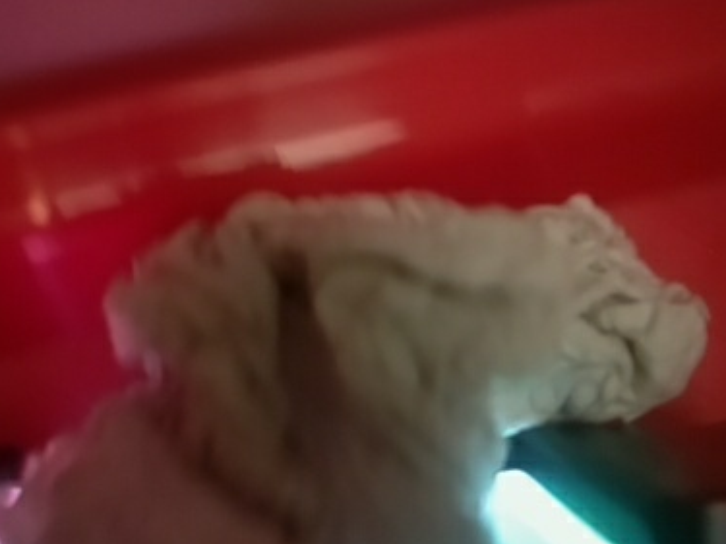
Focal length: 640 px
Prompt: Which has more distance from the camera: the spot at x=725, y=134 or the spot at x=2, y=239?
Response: The spot at x=725, y=134.

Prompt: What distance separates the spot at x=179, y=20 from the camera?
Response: 7.3 centimetres.

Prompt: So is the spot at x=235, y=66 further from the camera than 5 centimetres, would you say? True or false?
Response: True.

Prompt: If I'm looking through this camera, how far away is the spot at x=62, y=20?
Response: 7.0 centimetres.

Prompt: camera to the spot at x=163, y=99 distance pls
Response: 7.3 centimetres.

